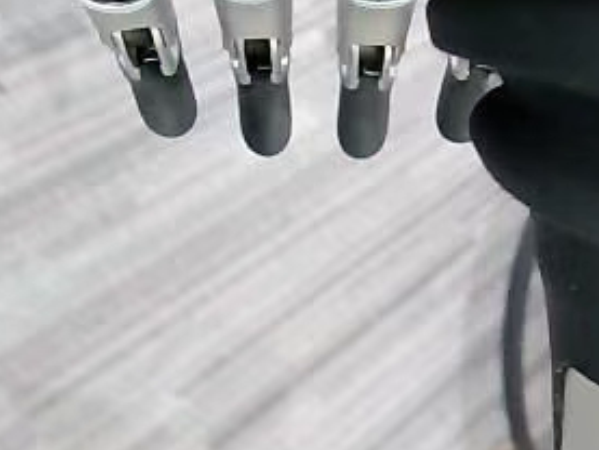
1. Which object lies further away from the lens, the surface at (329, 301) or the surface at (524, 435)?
The surface at (524, 435)
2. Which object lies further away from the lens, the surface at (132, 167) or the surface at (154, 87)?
The surface at (132, 167)
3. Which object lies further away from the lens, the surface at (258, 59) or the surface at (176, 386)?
The surface at (176, 386)
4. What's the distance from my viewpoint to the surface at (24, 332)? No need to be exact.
Around 23 in
